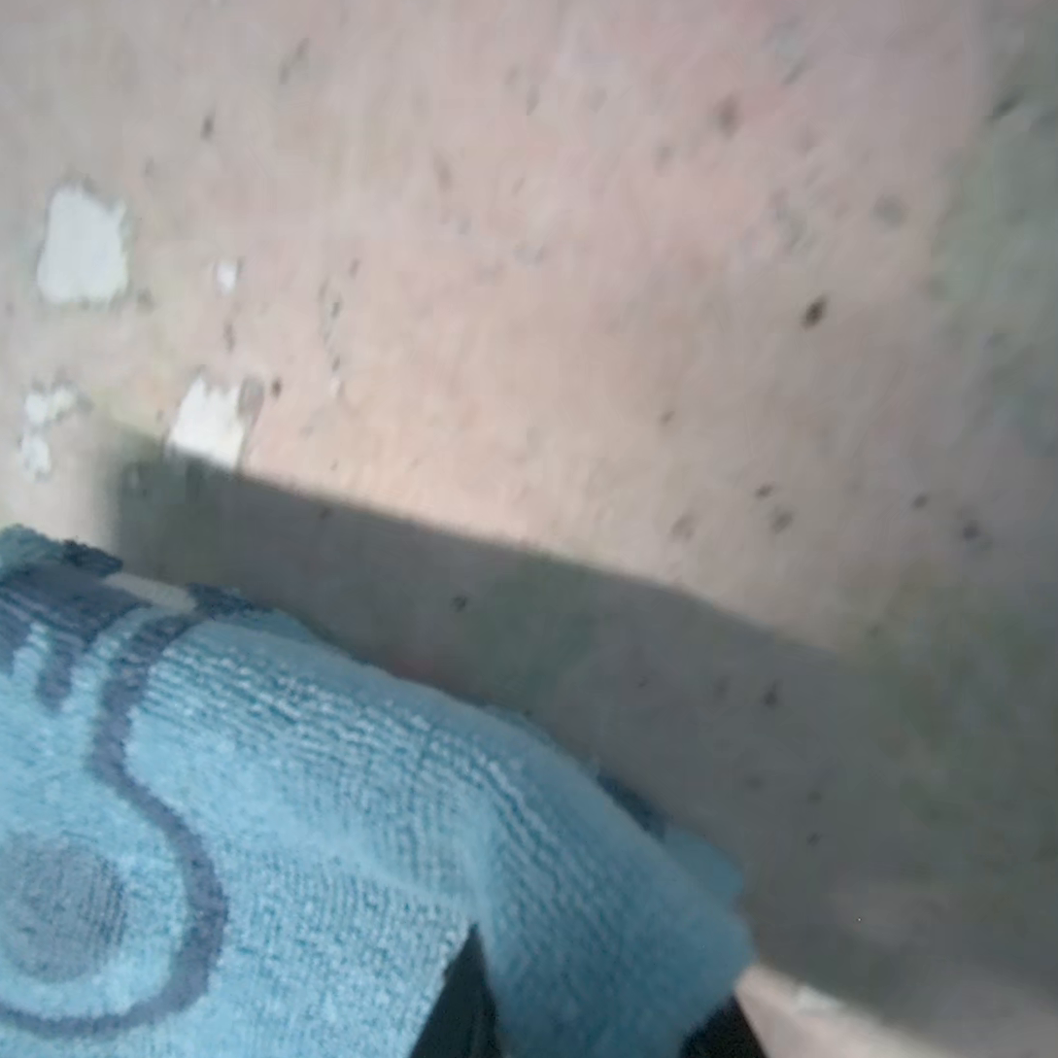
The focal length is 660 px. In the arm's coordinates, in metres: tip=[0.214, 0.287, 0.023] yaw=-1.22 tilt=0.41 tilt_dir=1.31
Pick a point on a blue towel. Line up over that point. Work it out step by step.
Blue towel: pixel (243, 994)
Where the gripper would land: (592, 889)
Gap right in the image ≈ -0.052 m
Gap up in the image ≈ -0.016 m
Image right, in the arm's axes = (cos(yaw), sin(yaw)) = (cos(-1.22), sin(-1.22)) = (0.344, -0.939)
Image up, in the arm's axes = (-sin(yaw), cos(yaw)) = (0.939, 0.344)
Move = gap right · image right + gap up · image up = -0.052 · (0.344, -0.939) + (-0.016) · (0.939, 0.344) = (-0.033, 0.043) m
New position = tip + move = (0.214, 0.287) + (-0.033, 0.043) = (0.181, 0.330) m
Distance to move = √((-0.033)² + 0.043²) = 0.054 m
Lined up already (within 0.02 m)? 0.054 ≥ 0.02, so no
